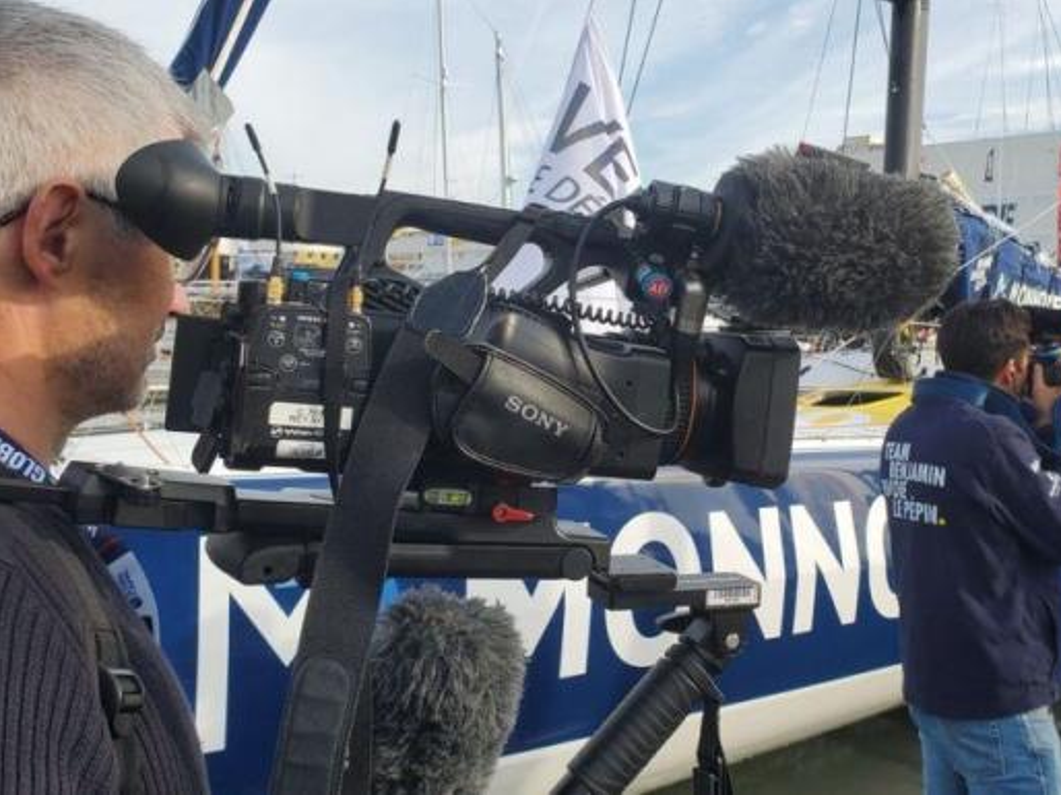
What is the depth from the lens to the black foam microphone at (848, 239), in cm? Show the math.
Edge pixels: (710, 244), (959, 244)
Actual size parallel to the image plane ≈ 24.7 cm
Apparent size = 959 − 710 = 249 px
Focal length ≈ 1090 px
Depth = focal length × actual size / apparent size = 1090 × 24.7 / 249 = 108.1 cm
